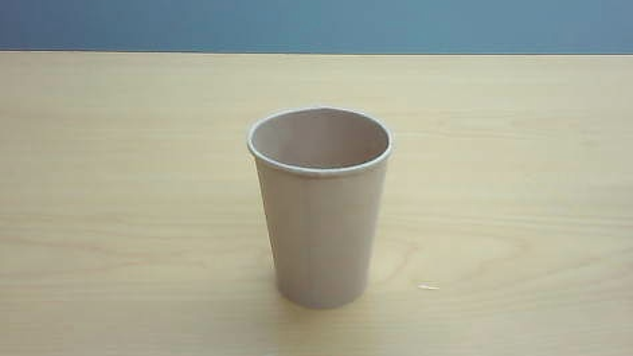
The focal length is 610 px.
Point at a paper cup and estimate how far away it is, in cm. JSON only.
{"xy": [321, 204], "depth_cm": 29.4}
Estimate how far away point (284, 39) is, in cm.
71.7
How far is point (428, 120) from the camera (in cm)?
55.8
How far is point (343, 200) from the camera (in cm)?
29.7
